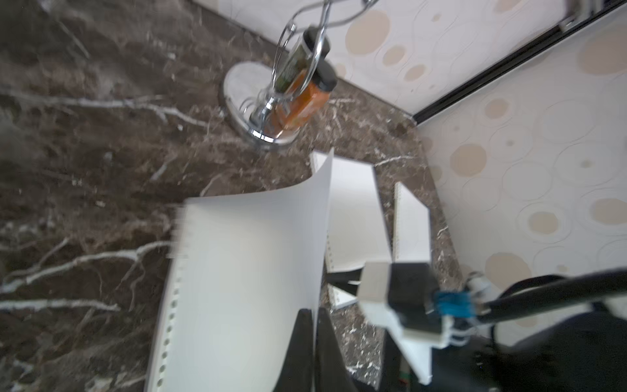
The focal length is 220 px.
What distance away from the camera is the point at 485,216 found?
0.693 m

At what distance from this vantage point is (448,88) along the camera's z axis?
739 mm

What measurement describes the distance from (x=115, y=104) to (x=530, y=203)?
92.4cm

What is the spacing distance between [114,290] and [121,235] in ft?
0.162

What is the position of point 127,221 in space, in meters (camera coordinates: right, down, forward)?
(-0.191, 0.025, 0.228)

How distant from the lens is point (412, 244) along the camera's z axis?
54.1 centimetres

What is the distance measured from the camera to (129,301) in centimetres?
21.2

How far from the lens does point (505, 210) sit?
2.152ft

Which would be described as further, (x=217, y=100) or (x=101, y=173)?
(x=217, y=100)

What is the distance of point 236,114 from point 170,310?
0.247 meters

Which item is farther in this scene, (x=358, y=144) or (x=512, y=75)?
(x=512, y=75)

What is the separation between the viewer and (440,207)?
71.6 cm

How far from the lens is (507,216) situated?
2.134 feet

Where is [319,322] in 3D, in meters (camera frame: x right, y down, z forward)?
(0.003, 0.045, 0.083)

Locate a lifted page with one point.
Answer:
(244, 271)

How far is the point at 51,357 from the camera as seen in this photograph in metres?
0.175

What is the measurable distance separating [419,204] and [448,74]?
0.397 metres

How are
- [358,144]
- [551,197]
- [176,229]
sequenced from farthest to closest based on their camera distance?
[551,197]
[358,144]
[176,229]
